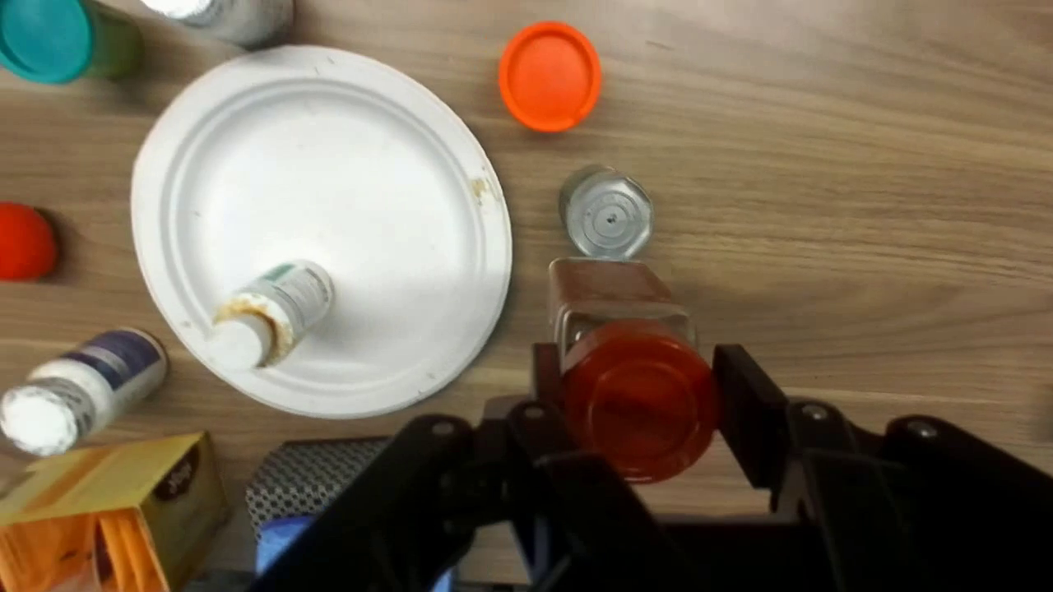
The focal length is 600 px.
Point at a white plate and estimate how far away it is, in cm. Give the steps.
Location: (361, 163)
Opposite edges: (170, 105), (473, 359)
Apparent size = sqrt((473 - 170)^2 + (359 - 105)^2) = 395 px
Real size: about 22.2 cm
Depth = focal length * real size / apparent size = 600 * 22.2 / 395 = 33.7 cm
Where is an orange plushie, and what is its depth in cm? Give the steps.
Location: (25, 241)
Opposite edges: (31, 206), (31, 281)
Apparent size = 281 - 206 = 75 px
Real size: about 4.3 cm
Depth = focal length * real size / apparent size = 600 * 4.3 / 75 = 34.4 cm
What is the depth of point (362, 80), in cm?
32.6
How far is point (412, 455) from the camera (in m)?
0.11
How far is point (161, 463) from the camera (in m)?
0.37
